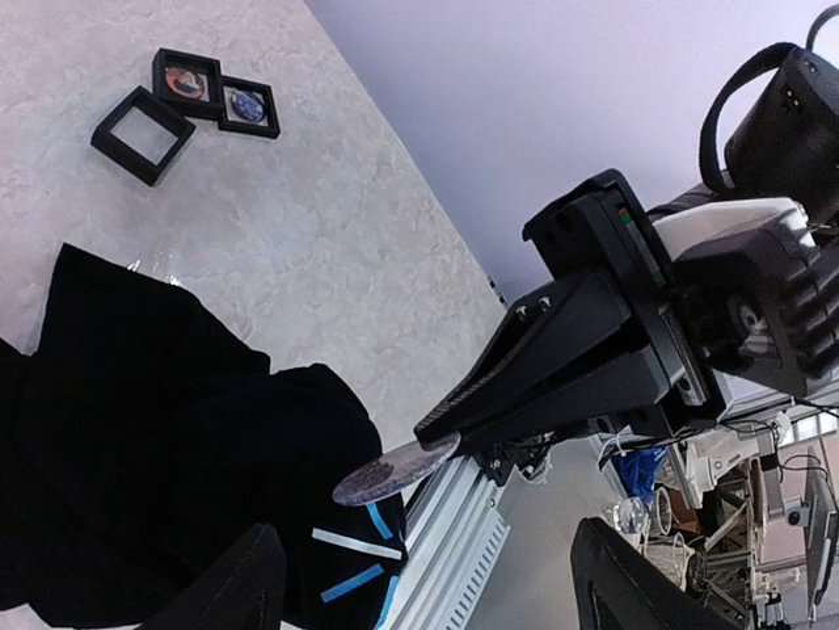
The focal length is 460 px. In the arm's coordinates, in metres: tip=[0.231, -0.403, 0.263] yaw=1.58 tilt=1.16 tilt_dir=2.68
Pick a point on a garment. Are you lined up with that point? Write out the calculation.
Garment: pixel (152, 439)
Where the gripper would land if it went straight down: (152, 524)
Offset right in the image: about -0.009 m
Offset up in the image: about 0.054 m
Image right, in the arm's axes = (cos(yaw), sin(yaw)) = (cos(1.58), sin(1.58)) = (-0.009, 1.000)
Image up, in the arm's axes = (-sin(yaw), cos(yaw)) = (-1.000, -0.009)
Move = offset right * image right + offset up * image up = -0.009 * (-0.009, 1.000) + 0.054 * (-1.000, -0.009) = (-0.054, -0.009) m
Goal = tip + move = (0.231, -0.403) + (-0.054, -0.009) = (0.177, -0.412) m
Distance to move = sqrt((-0.054)^2 + (-0.009)^2) = 0.055 m
Lined up (within 0.02 m)? 0.055 >= 0.02, so no
